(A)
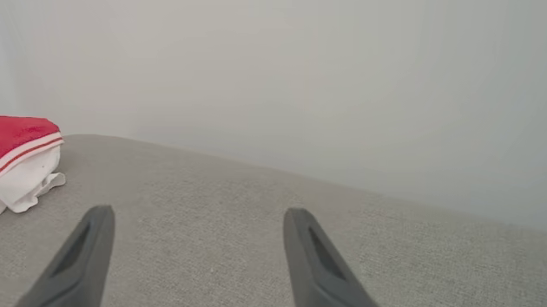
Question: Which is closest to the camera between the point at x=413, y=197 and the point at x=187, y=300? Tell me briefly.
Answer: The point at x=187, y=300 is the nearer one.

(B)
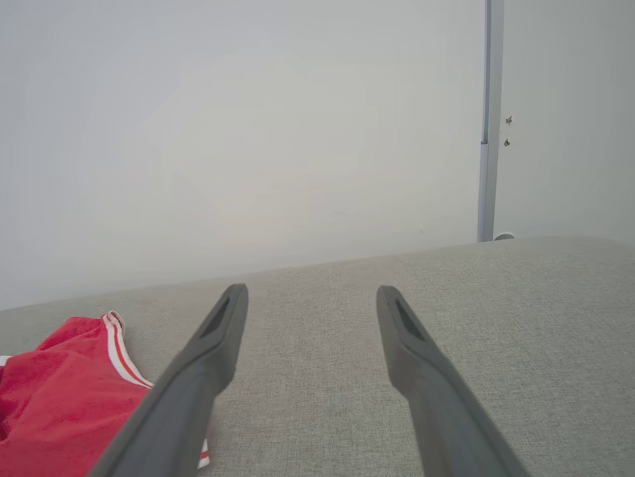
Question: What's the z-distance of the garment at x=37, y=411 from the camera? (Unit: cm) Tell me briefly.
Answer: 19.6cm, roughly.

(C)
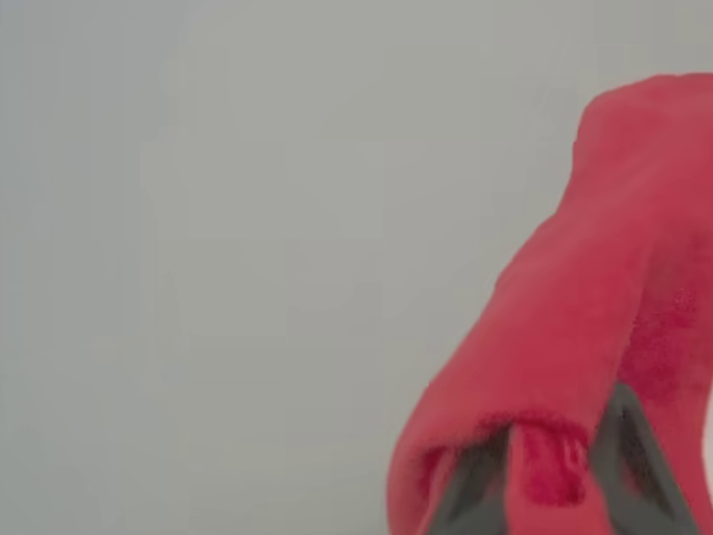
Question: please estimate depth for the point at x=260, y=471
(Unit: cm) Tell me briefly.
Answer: The depth is 55.9cm.

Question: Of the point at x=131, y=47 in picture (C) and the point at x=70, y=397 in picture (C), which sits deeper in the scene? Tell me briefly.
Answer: The point at x=70, y=397 in picture (C) is farther.

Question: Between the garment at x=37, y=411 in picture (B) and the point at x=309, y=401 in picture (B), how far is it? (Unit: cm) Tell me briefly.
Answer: Around 17.9cm, point to point.

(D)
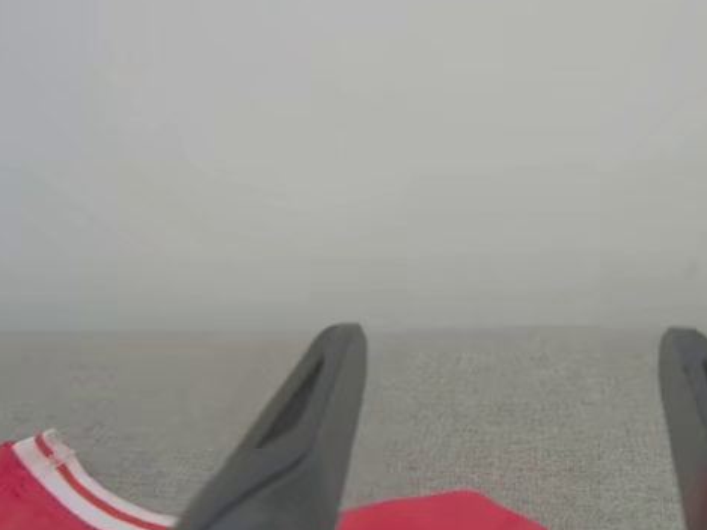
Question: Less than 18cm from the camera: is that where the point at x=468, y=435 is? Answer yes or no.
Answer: No.

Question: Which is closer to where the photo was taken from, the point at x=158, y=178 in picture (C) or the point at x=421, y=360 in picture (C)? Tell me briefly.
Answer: The point at x=158, y=178 in picture (C) is closest.

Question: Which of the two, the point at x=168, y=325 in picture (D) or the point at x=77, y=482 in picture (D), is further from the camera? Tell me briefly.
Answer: The point at x=168, y=325 in picture (D) lies farther out.

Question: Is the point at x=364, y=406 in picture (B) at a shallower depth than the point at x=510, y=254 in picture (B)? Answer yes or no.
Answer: Yes.

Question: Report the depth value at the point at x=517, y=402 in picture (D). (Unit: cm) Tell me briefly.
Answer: 35.7cm, roughly.

